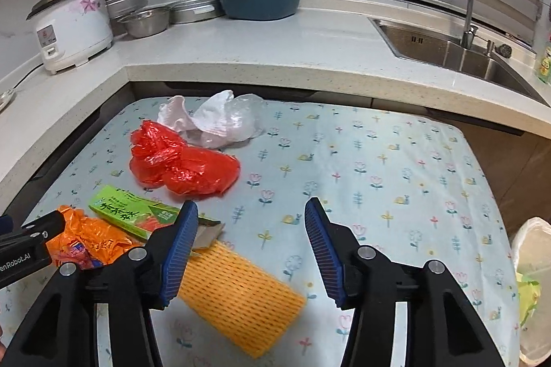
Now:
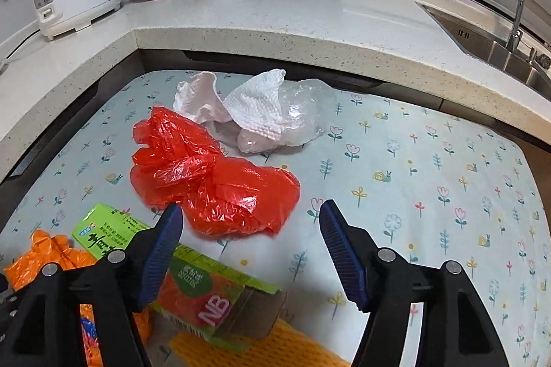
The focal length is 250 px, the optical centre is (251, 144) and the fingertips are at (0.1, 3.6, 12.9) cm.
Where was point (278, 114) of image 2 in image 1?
[224, 119]
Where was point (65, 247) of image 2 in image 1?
[82, 217]
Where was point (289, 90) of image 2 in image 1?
[230, 103]
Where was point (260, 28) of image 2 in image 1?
[217, 61]
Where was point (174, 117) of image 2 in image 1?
[157, 125]
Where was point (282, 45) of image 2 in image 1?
[235, 72]
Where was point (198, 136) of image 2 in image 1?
[173, 137]
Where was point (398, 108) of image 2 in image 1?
[330, 109]
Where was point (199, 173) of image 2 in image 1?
[173, 158]
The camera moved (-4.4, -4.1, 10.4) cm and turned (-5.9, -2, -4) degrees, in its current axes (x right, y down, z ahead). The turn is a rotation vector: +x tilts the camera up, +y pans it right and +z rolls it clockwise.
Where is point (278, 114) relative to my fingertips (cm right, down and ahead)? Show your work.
In image 1: (224, 119)
Lens distortion: small
Without the rotation = (224, 119) rotated by (5.9, 2, 4) degrees = (235, 91)
Disparity in x = 235 - 278 = -43 px
Pixels from centre = 235 - 251 = -16 px
Depth = (focal length * move right - pixels from centre * move ahead) / disparity = (250 * (-4.4) - (-16) * 10.4) / (-43) = (-1100 - (-166.4)) / (-43) = -933.6 / (-43) = 21.7 cm
Right of the camera = (x - centre x) * depth / focal length = (278 - 251) * 21.7 / 250 = 2.3 cm
Down from the camera = (y - centre y) * depth / focal length = (114 - 144) * 21.7 / 250 = -2.6 cm
From the fingertips = (right, down, depth) - fingertips = (2.3, -2.6, 21.7) - (0.1, 3.6, 12.9) = (2.2, -6.2, 8.8) cm
Between the fingers? no
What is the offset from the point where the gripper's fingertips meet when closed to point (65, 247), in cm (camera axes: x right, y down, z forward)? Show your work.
In image 1: (82, 217)
Lens distortion: too large to triangulate
Estimated depth ≈ 16.1 cm
Right of the camera ≈ -16.4 cm
Down from the camera ≈ 9.2 cm
From the fingertips = (right, down, depth) - fingertips = (-16.4, 9.2, 16.1) - (0.1, 3.6, 12.9) = (-16.5, 5.6, 3.2) cm
Between the fingers? no
